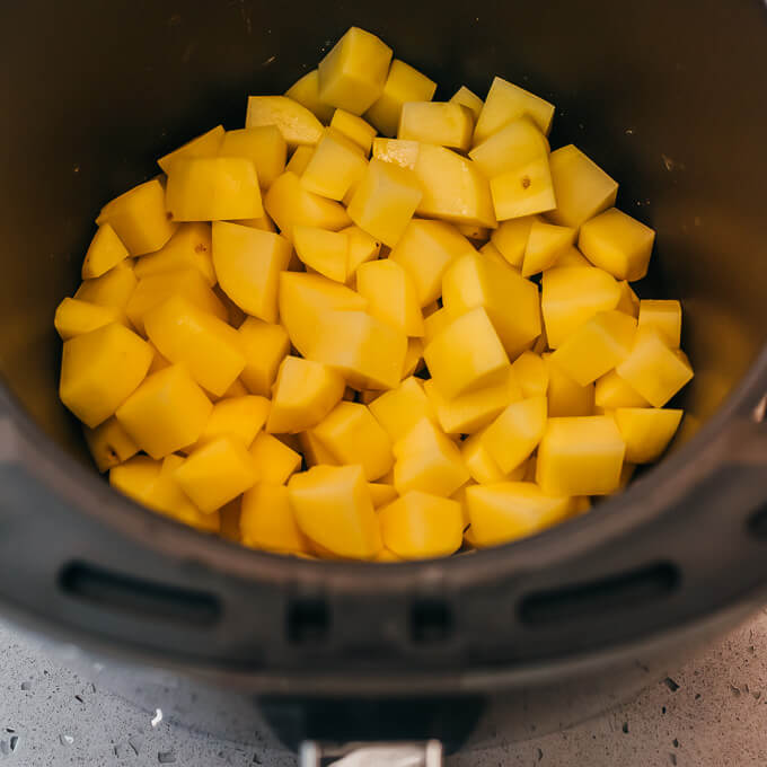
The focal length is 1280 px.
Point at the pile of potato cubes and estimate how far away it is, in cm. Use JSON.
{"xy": [371, 322], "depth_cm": 37.1}
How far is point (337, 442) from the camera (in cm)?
37.1
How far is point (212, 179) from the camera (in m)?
0.398
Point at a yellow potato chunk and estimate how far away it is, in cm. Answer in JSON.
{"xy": [511, 511], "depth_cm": 35.2}
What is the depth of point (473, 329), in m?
0.371
